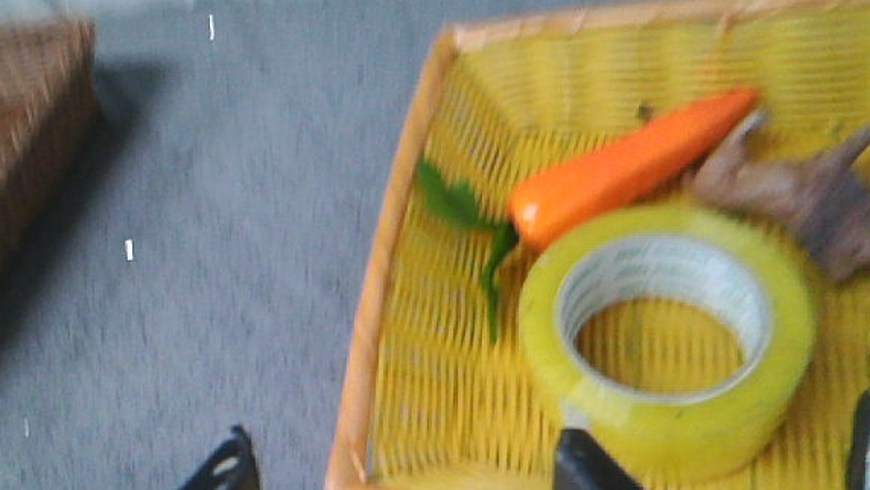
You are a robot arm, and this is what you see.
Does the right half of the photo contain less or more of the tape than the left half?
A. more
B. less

A

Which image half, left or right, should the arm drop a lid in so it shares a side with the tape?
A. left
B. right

B

